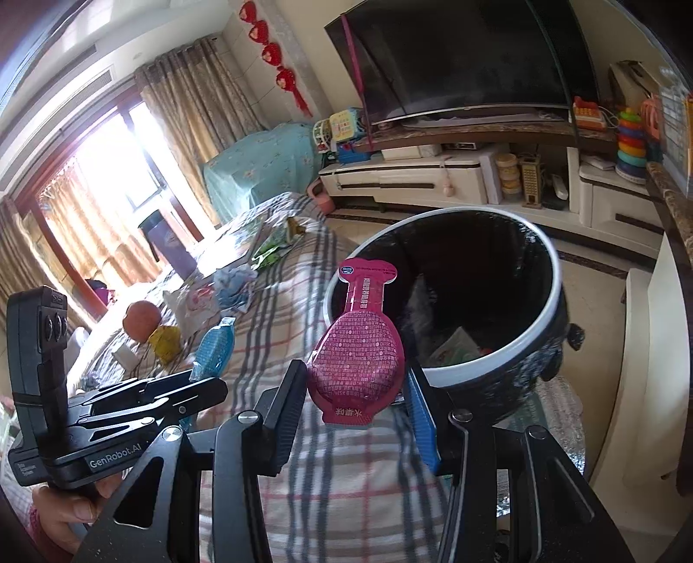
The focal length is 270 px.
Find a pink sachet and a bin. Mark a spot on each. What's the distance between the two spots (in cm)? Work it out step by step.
Pink sachet: at (360, 360), depth ≈ 11.5 cm
Bin: at (542, 325), depth ≈ 12.9 cm
Difference across the image ≈ 11.0 cm
Depth difference = 12.9 - 11.5 = 1.4 cm
Straight-line distance = sqrt(difference across the image^2 + depth difference^2) = sqrt(11.0^2 + 1.4^2) = 11.1 cm
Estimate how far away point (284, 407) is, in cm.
8.2
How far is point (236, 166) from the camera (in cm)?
174.9
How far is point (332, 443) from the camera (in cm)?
15.9
